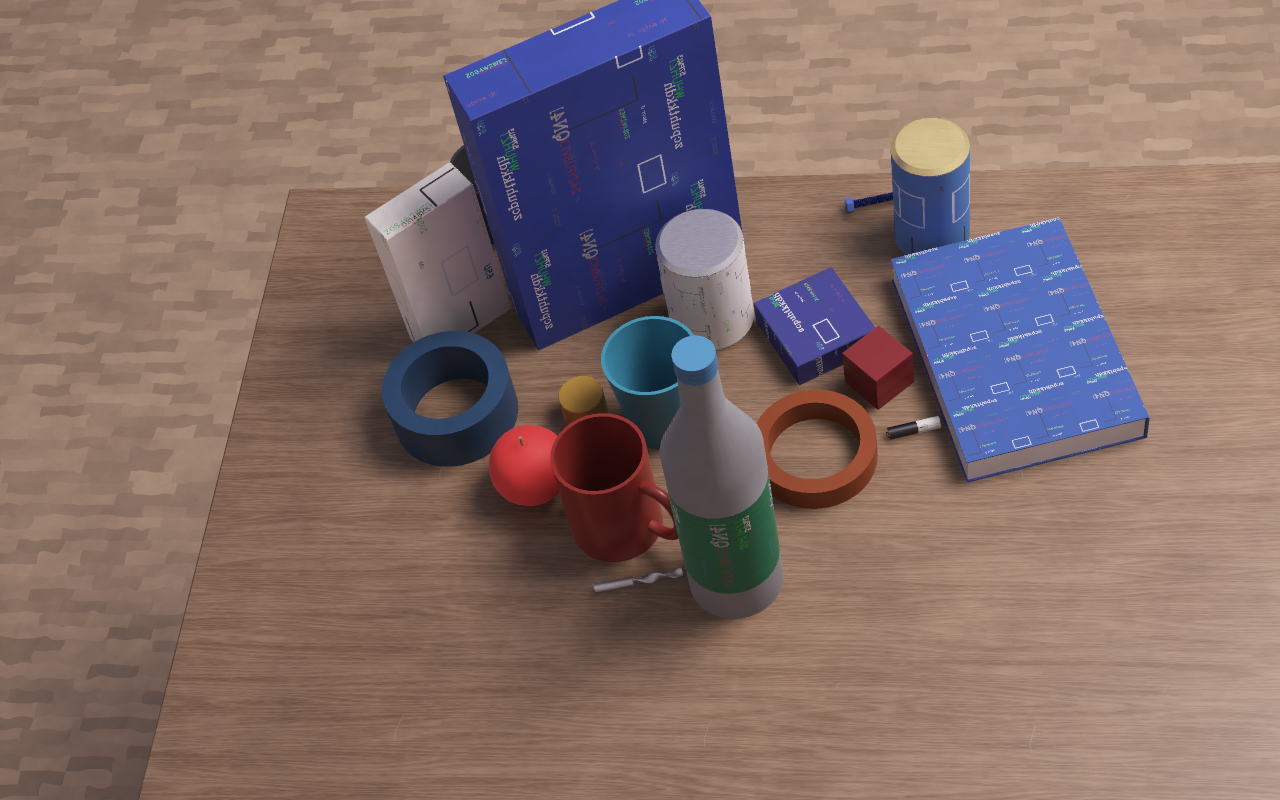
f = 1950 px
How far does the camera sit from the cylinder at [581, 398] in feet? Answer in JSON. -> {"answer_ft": 5.4}
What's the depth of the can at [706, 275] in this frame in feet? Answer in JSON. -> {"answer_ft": 5.3}
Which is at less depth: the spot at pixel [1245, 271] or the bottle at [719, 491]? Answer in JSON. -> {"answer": "bottle at [719, 491]"}
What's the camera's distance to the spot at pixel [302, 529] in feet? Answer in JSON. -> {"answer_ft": 5.4}
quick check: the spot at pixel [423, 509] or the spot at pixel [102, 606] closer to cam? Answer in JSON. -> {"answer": "spot at pixel [423, 509]"}
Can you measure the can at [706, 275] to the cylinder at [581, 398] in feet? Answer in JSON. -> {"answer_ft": 0.5}
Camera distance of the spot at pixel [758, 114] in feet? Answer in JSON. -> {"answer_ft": 9.5}
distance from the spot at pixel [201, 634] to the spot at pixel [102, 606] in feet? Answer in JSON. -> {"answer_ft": 3.3}
